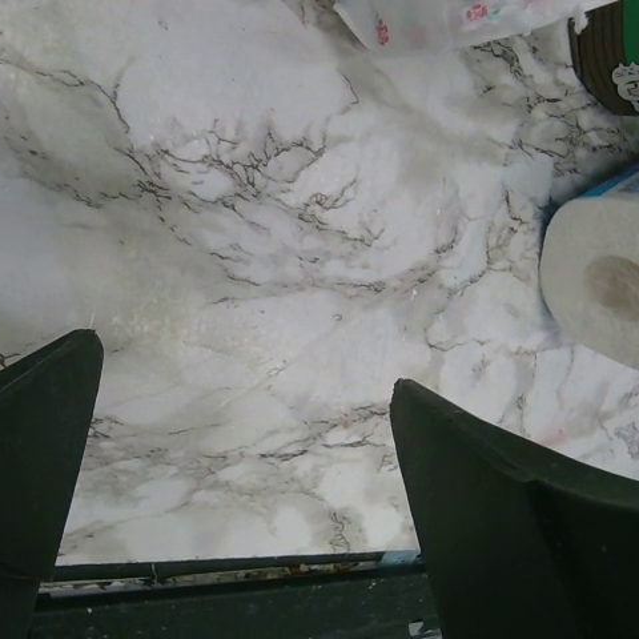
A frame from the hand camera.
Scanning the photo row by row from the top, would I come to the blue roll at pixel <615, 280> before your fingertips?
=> Yes.
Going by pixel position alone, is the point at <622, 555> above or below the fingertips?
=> In the picture, the point at <622, 555> is below the fingertips.
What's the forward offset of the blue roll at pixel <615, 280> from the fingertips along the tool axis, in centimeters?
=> 12.4 centimetres along the approach axis.
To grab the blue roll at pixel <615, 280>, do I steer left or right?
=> It's right for the blue roll at pixel <615, 280>.
